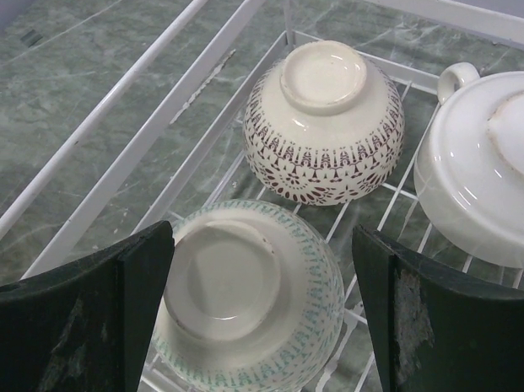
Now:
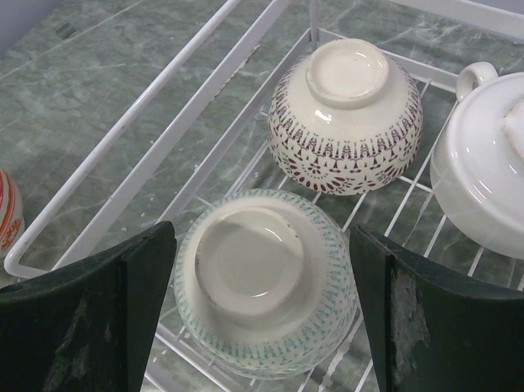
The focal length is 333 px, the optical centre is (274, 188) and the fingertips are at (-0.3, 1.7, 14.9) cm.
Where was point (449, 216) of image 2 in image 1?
[435, 224]
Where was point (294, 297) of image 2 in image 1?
[270, 318]
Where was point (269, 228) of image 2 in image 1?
[243, 244]
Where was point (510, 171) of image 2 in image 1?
[495, 176]
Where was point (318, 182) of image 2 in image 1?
[297, 193]
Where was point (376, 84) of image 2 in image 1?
[354, 88]
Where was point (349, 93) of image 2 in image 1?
[326, 98]
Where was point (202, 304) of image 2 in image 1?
[170, 328]
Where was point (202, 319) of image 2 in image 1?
[170, 343]
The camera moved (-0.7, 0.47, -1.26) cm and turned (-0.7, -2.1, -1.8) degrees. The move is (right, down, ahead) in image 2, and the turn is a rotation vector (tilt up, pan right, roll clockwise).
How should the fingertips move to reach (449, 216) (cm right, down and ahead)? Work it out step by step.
Match in image 1: (435, 224)
Lens distortion: small
Corrected for the turn = (435, 224) rotated by (0.7, 2.1, 1.8) degrees = (449, 226)
Disparity in y = 226 - 216 = 10 px
Pixels from centre = 226 - 188 = 38 px
Depth = (focal length · move down - pixels from centre · move ahead) / disparity = (333 · 0.47 - 38 · (-1.26)) / 10 = (156.51 - (-47.88)) / 10 = 204.39 / 10 = 20.4 cm
Right of the camera = (x - centre x) · depth / focal length = (449 - 274) · 20.4 / 333 = 10.7 cm
Down from the camera = (y - centre y) · depth / focal length = (216 - 188) · 20.4 / 333 = 1.7 cm
Offset = (right, down, depth) - fingertips = (10.7, 1.7, 20.4) - (-0.3, 1.7, 14.9) = (11.0, 0.0, 5.5) cm
Would the fingertips close on that exact spot? no
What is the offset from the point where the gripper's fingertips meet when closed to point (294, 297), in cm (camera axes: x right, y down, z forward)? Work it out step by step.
Match in image 1: (270, 318)
Lens distortion: small
Corrected for the turn = (270, 318) rotated by (0.7, 2.1, 1.8) degrees = (278, 313)
Disparity in x = 278 - 294 = -16 px
Pixels from centre = 278 - 274 = 4 px
Depth = (focal length · move right - pixels from centre · move ahead) / disparity = (333 · (-0.7) - 4 · (-1.26)) / (-16) = (-233.1 - (-5.04)) / (-16) = -228.06 / (-16) = 14.3 cm
Right of the camera = (x - centre x) · depth / focal length = (294 - 274) · 14.3 / 333 = 0.9 cm
Down from the camera = (y - centre y) · depth / focal length = (297 - 188) · 14.3 / 333 = 4.7 cm
Offset = (right, down, depth) - fingertips = (0.9, 4.7, 14.3) - (-0.3, 1.7, 14.9) = (1.2, 3.0, -0.6) cm
Would the fingertips close on that exact spot? maybe
